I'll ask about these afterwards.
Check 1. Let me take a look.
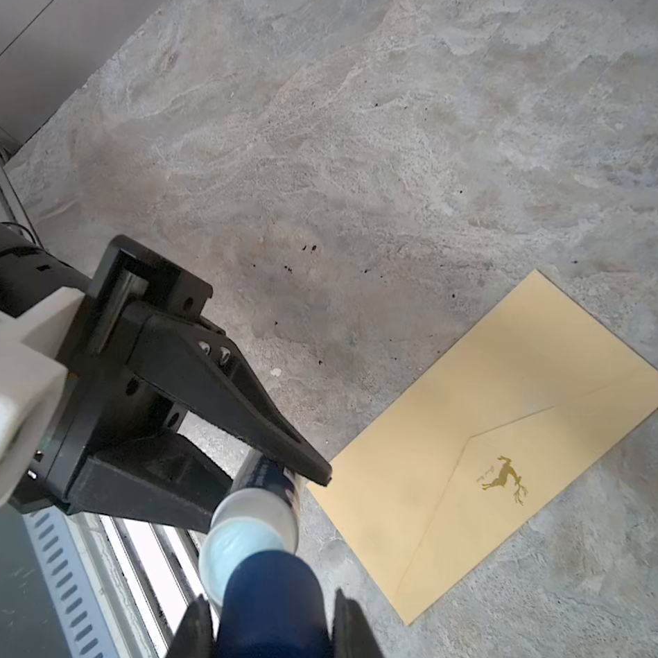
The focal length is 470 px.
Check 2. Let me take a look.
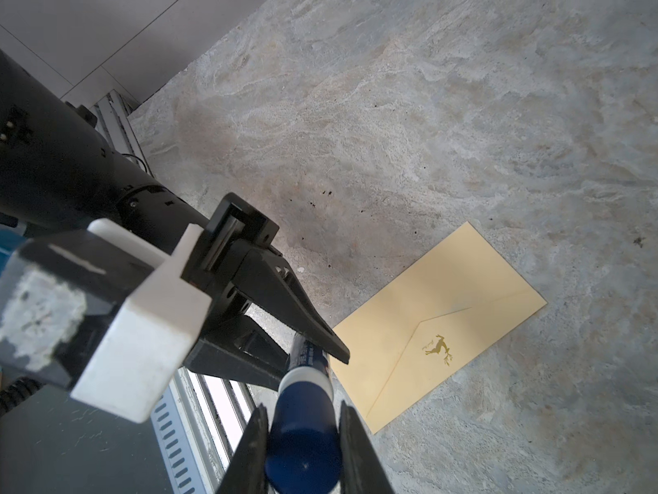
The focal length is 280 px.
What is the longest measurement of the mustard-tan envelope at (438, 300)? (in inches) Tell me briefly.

Roughly 8.7 inches at its longest.

